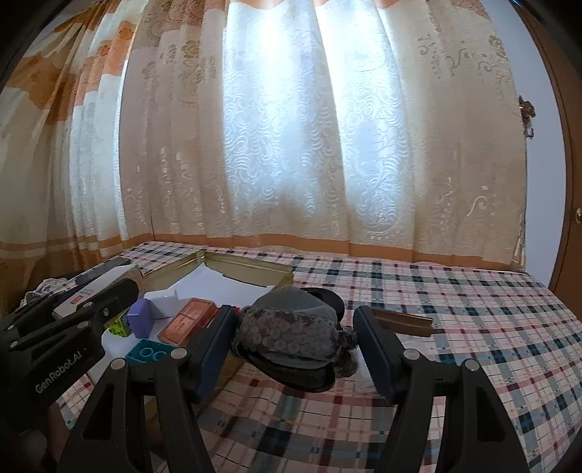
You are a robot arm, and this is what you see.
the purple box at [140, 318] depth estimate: 21.2 cm
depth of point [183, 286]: 33.9 cm
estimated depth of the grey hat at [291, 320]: 8.8 cm
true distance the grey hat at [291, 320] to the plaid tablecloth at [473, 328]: 30.1 cm
